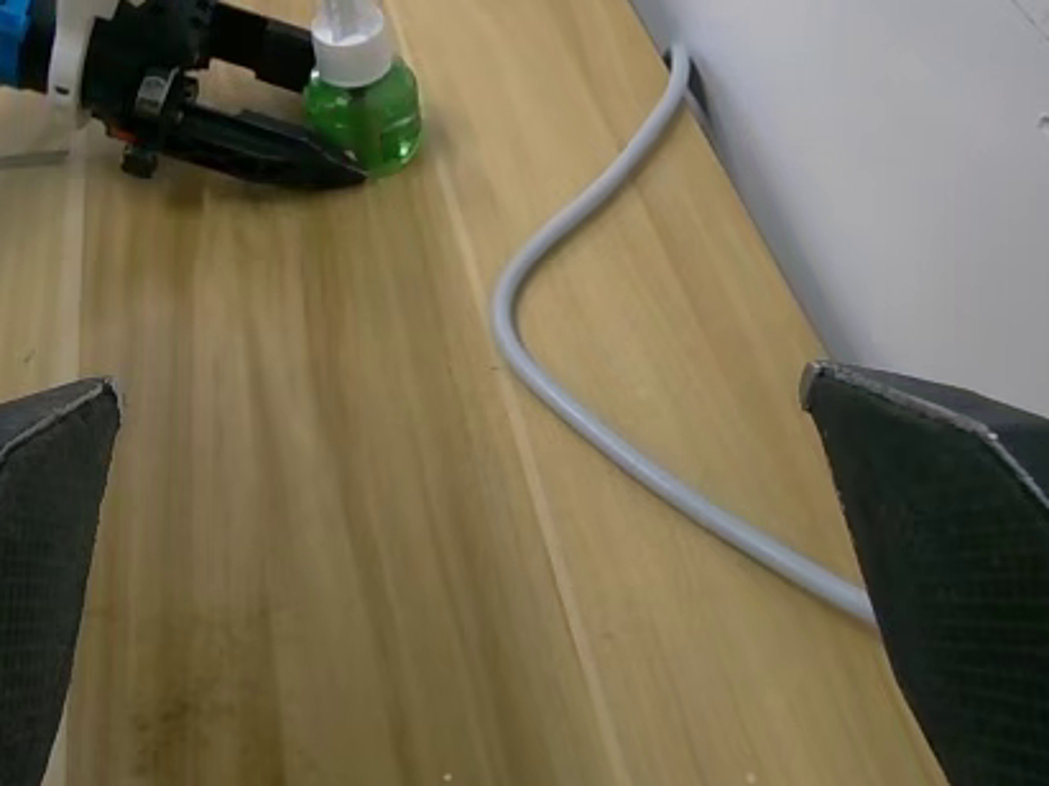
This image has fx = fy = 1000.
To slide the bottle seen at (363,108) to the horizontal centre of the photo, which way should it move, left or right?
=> Right
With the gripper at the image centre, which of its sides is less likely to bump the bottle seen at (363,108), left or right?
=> Right
